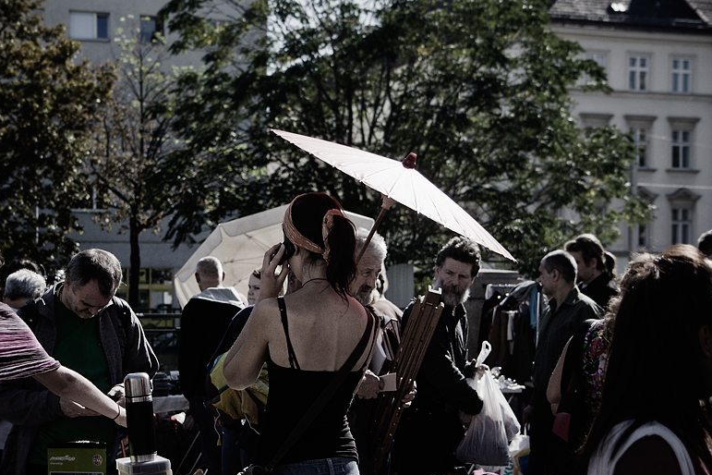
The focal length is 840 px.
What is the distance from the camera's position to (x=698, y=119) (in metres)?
38.8

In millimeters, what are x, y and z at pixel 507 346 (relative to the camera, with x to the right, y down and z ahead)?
(1344, 965, 7459)

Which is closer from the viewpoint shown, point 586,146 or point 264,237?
point 264,237

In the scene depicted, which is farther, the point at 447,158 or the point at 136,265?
the point at 136,265

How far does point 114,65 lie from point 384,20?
7920 millimetres

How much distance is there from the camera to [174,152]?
17729 mm

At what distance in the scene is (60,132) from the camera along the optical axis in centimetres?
1700

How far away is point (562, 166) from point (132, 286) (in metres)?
12.2

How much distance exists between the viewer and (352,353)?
105 inches

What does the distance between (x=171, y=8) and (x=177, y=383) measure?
12159 mm

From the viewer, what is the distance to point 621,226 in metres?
37.7

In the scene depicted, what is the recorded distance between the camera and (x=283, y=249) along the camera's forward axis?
289 cm

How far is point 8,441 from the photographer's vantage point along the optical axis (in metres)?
3.86

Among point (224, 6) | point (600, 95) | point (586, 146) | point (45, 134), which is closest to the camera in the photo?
point (45, 134)

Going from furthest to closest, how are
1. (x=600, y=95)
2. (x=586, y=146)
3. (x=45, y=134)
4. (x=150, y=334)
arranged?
(x=600, y=95), (x=586, y=146), (x=45, y=134), (x=150, y=334)

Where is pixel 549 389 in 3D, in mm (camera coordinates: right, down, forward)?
(850, 667, 3683)

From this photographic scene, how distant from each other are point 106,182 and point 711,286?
1917 centimetres

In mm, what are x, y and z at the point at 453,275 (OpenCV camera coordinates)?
(616, 243, 5295)

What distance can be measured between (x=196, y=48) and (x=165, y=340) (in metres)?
8.17

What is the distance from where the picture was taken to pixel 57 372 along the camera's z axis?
2936 mm

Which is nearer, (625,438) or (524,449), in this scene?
(625,438)

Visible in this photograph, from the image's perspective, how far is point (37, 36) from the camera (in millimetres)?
17883

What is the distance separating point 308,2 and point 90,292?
15363 millimetres
